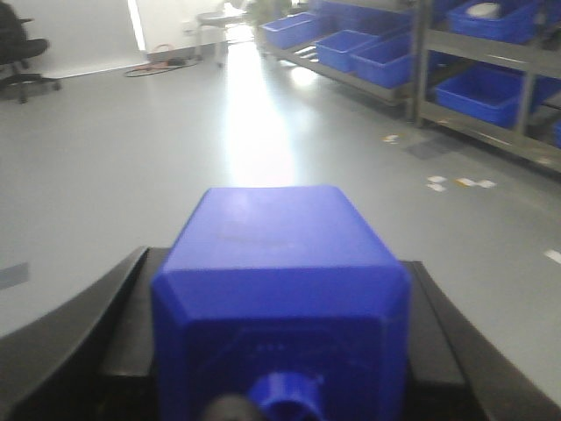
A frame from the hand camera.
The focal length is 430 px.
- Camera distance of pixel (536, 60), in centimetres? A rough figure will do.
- 182cm
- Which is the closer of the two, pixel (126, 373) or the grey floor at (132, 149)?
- pixel (126, 373)
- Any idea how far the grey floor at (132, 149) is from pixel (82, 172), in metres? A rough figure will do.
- 0.34m
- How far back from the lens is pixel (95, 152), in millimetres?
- 2652mm
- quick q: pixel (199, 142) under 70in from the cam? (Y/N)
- N
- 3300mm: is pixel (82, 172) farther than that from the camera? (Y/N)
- N
